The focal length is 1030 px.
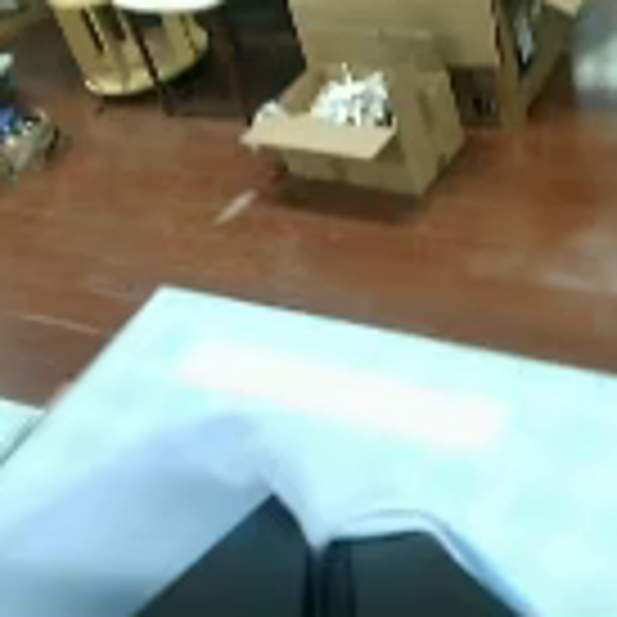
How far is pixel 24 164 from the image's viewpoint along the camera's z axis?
3217mm

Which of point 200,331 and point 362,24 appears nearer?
point 200,331

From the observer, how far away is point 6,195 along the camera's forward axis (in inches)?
122.56

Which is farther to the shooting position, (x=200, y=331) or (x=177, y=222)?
(x=177, y=222)

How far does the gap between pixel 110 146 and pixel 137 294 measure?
77.0 cm

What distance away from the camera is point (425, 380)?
0.99 meters

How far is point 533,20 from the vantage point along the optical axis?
2590 millimetres

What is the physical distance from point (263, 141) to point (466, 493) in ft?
6.06

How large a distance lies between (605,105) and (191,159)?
1151 mm

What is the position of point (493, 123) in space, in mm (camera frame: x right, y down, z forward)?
(472, -473, 2636)

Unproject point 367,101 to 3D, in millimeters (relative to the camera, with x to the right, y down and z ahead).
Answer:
(146, -519, 2579)

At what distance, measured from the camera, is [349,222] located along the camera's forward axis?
8.249 feet

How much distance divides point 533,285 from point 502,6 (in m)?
0.72

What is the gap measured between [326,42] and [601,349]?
3.747ft

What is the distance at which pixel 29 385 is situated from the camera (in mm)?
2424

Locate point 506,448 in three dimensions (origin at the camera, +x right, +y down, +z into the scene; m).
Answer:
(0.172, 0.121, 0.897)

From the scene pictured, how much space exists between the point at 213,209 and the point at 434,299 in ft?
2.55

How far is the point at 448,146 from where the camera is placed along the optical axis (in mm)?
2583

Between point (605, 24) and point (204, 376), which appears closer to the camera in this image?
point (204, 376)

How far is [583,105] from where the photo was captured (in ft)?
8.49

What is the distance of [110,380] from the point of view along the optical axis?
1.12m
